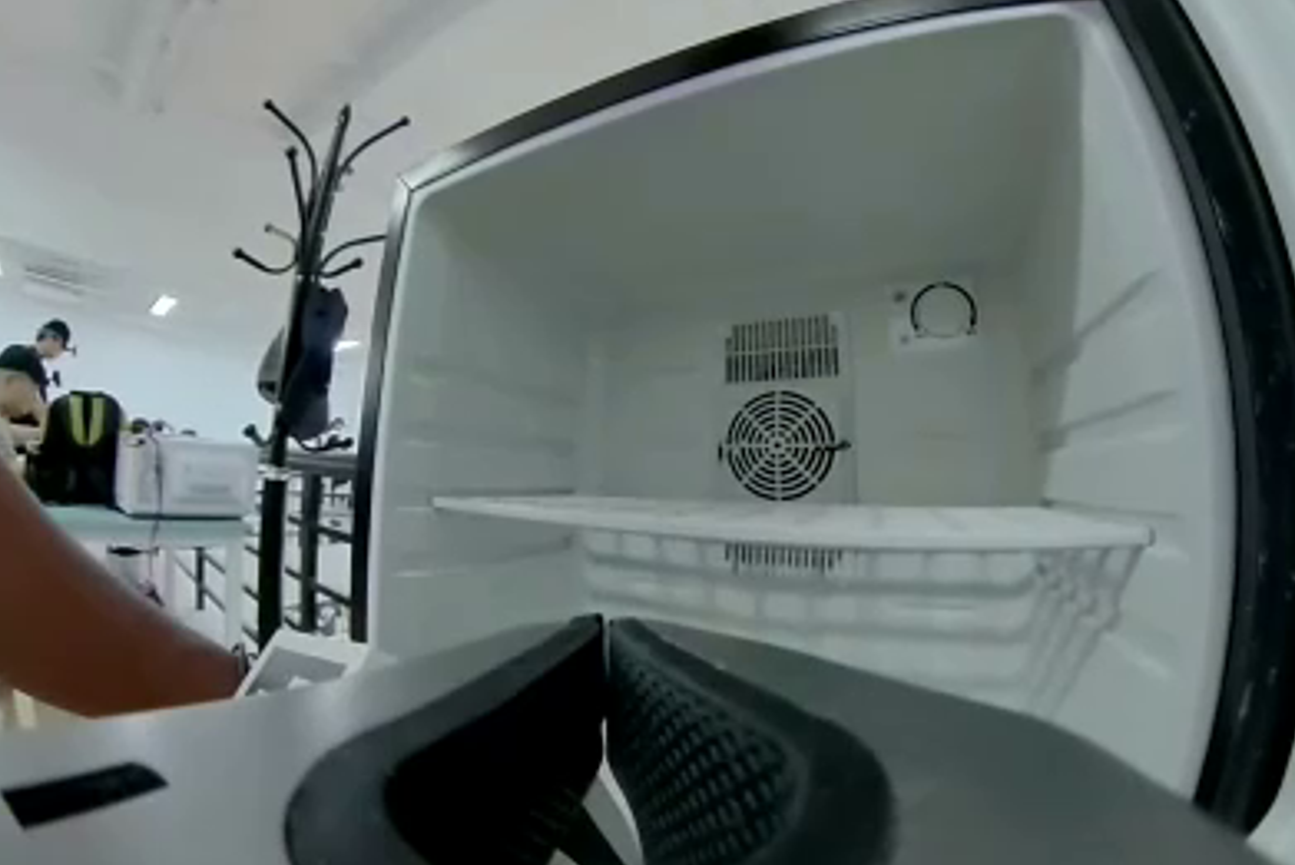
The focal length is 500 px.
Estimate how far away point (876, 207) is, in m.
0.276
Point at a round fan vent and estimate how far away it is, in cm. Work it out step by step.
Position in the image: (783, 445)
Endpoints: (741, 407), (819, 484)
Apparent span = sqrt((819 - 741)**2 + (484 - 407)**2) = 110 px
Actual span ~ 8.2 cm
Depth = focal length * actual span / apparent span = 500 * 8.2 / 110 = 37.3 cm
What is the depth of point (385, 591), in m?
0.288
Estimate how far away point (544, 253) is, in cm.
37.4
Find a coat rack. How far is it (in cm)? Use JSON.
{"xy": [312, 266], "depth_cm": 91.8}
